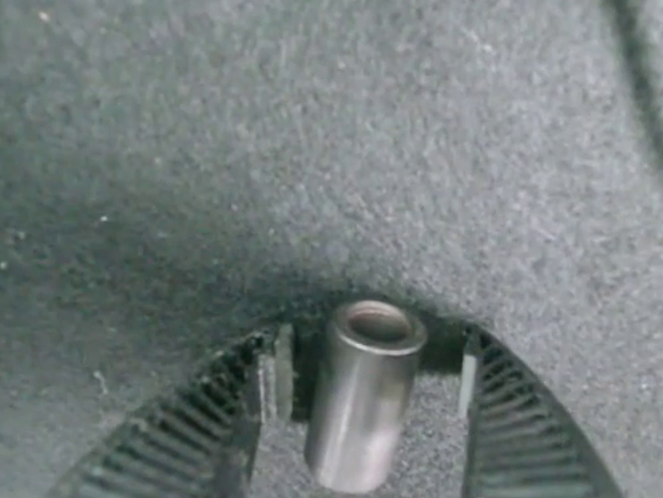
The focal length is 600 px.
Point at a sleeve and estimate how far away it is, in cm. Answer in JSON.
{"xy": [364, 400], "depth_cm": 12.4}
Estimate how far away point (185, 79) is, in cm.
11.3
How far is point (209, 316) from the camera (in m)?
0.137
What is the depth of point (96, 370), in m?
0.144
